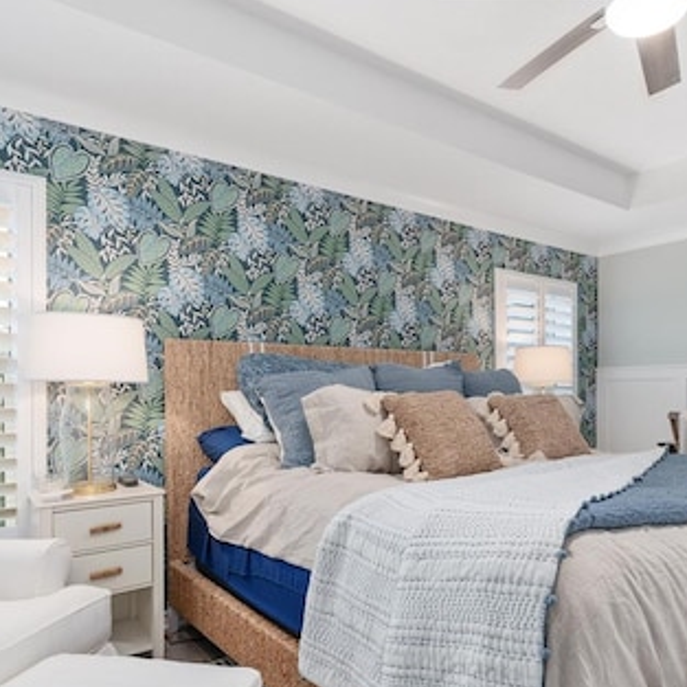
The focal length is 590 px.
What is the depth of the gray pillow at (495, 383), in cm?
346.9
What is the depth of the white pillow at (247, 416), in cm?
278.8
